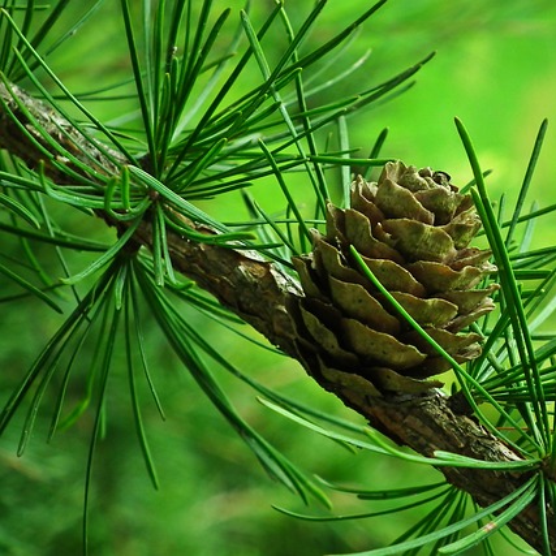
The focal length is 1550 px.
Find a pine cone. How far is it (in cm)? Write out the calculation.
Location: (408, 268)
Opposite edges: (361, 386), (429, 169)
Size in pixels = sqrt((429 - 361)^2 + (386 - 169)^2) = 227 px
Real size: about 2.8 cm
Distance from the camera = focal length * real size / size in pixels = 1550 * 2.8 / 227 = 19.1 cm
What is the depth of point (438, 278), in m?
0.190
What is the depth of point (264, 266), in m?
0.205
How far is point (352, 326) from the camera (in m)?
0.189
